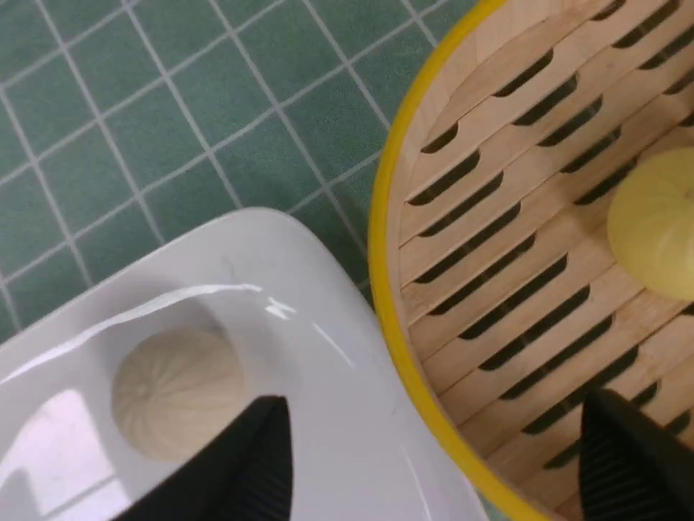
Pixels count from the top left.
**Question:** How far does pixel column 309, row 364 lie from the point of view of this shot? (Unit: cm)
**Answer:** about 28.8 cm

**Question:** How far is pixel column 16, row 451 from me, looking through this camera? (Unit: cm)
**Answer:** about 31.0 cm

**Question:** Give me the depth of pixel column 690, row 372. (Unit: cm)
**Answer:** about 23.5 cm

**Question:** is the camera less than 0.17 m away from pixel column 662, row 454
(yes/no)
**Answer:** yes

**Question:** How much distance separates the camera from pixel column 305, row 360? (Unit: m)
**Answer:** about 0.289 m

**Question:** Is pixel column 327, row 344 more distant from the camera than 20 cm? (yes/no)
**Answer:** yes

